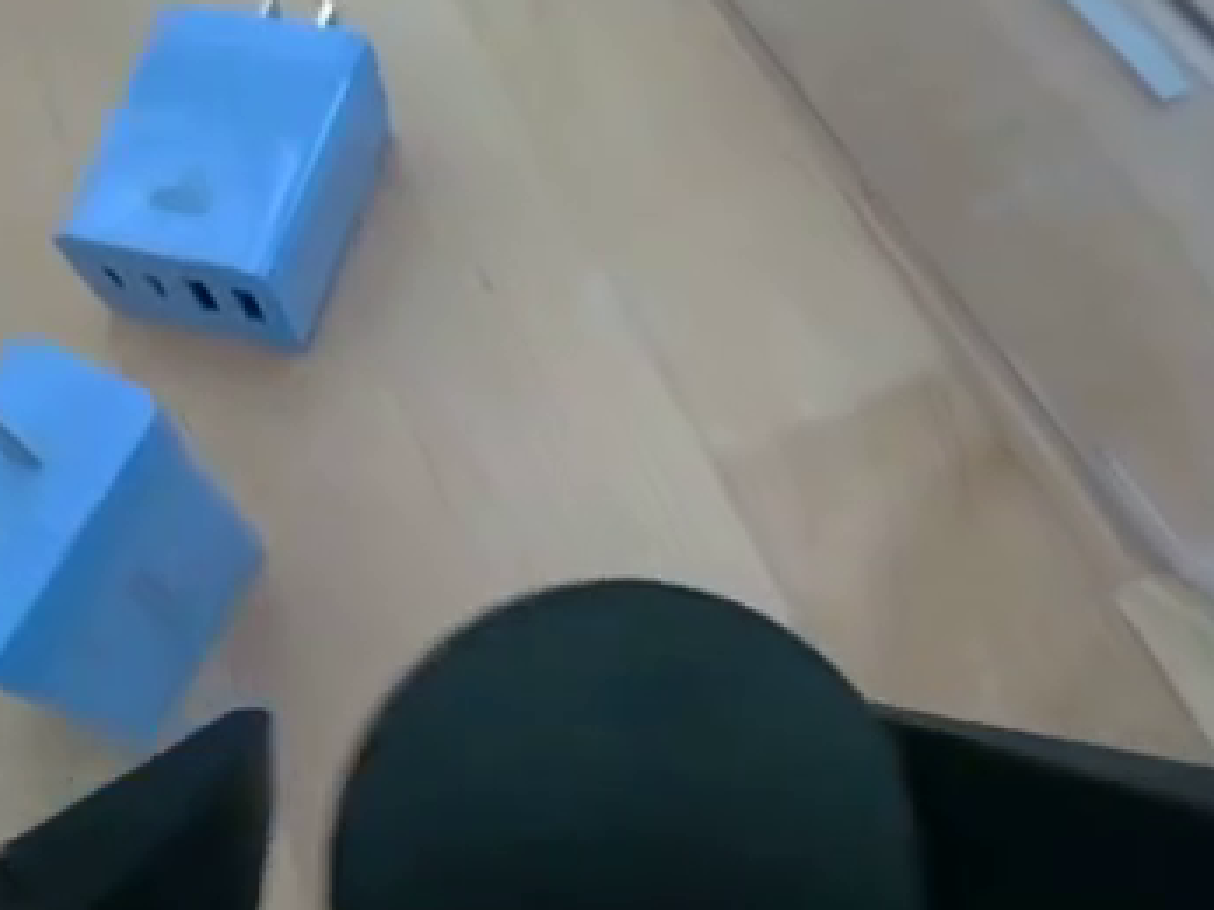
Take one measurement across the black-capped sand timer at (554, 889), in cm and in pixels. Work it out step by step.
Real span ≈ 3.8 cm
Edge pixels: (334, 889), (921, 889)
Span in the image = 921 - 334 = 587 px
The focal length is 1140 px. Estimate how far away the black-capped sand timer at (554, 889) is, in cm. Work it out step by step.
Depth = focal length · real span / span in the image = 1140 · 3.8 / 587 = 7.4 cm
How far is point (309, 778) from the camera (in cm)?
19.2
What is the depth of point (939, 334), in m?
0.204
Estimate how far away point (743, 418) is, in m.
0.204
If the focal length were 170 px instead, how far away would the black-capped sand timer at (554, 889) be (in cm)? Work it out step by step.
Depth = focal length · real span / span in the image = 170 · 3.8 / 587 = 1.1 cm
